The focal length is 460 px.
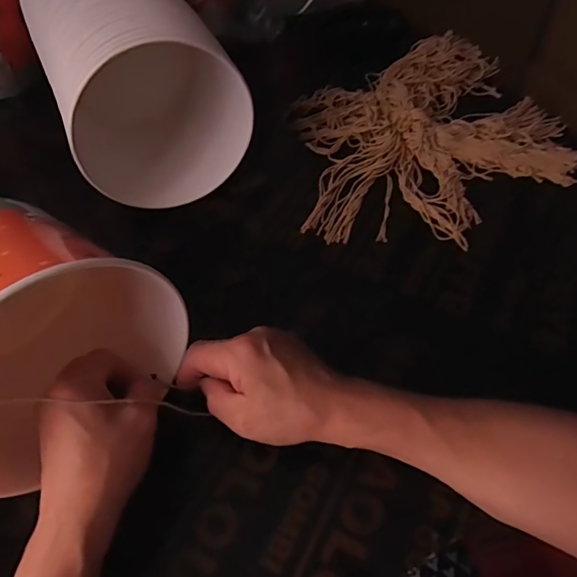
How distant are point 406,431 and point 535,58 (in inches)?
49.46

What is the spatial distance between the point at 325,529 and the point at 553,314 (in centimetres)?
26.2

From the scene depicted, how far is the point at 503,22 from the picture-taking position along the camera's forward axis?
1321 mm

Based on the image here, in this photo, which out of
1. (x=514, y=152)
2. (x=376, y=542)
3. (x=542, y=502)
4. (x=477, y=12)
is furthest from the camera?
(x=477, y=12)

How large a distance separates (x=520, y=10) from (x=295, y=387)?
142.0 centimetres

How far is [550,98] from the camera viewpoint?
1.145 meters

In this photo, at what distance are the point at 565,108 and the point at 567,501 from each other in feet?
3.665

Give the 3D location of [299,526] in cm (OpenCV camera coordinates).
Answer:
(0.7, 15.9, 30.8)

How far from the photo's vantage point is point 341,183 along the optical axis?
0.497m

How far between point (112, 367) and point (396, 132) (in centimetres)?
39.1

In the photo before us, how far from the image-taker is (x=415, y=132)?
51.6 centimetres

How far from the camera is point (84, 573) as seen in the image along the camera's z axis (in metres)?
0.242

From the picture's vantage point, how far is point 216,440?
34.2cm

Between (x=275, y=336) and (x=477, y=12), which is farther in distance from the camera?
(x=477, y=12)

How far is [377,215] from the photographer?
0.469 m

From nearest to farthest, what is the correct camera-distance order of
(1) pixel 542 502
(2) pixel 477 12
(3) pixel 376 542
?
(1) pixel 542 502 < (3) pixel 376 542 < (2) pixel 477 12

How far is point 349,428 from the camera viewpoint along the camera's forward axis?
0.294 m

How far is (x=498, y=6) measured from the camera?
1318 mm

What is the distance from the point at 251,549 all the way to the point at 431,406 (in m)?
0.150

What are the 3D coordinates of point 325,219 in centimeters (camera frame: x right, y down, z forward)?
(3.8, -7.0, 46.9)

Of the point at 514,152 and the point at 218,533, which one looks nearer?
the point at 218,533

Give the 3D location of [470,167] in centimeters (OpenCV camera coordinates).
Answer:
(19.7, -13.0, 50.1)
